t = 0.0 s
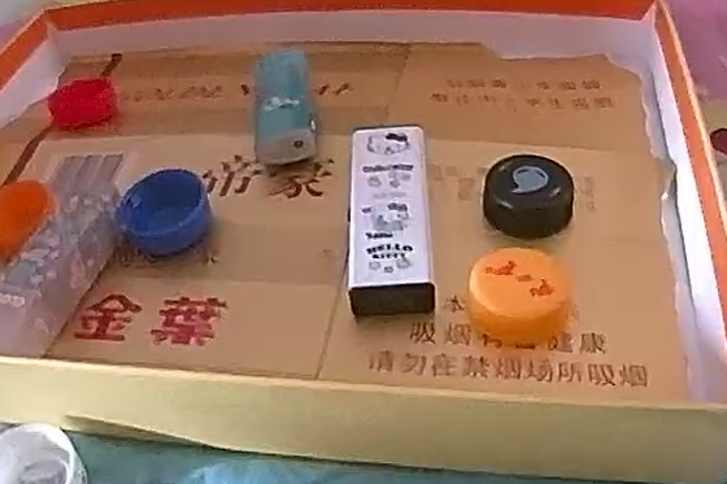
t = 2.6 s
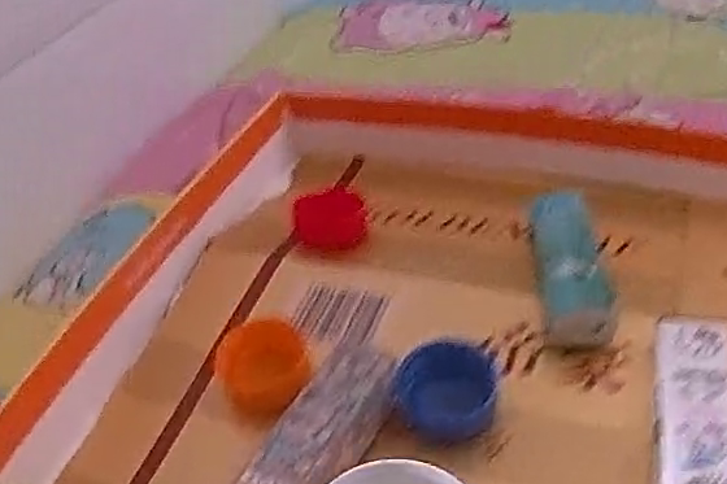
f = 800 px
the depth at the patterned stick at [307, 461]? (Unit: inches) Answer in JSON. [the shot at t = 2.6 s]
{"estimate_in": 8.3}
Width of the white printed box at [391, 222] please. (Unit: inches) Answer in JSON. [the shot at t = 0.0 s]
{"estimate_in": 1.0}
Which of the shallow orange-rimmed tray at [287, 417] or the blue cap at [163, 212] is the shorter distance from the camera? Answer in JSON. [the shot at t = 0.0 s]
{"estimate": "shallow orange-rimmed tray"}
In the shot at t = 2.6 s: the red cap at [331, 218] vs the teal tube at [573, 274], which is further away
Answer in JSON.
{"estimate": "red cap"}
